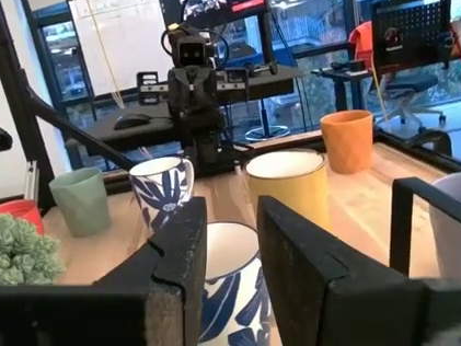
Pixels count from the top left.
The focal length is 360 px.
The left/right displacement of the yellow-sided mug relative to the tool tip is 7.0 cm to the right.
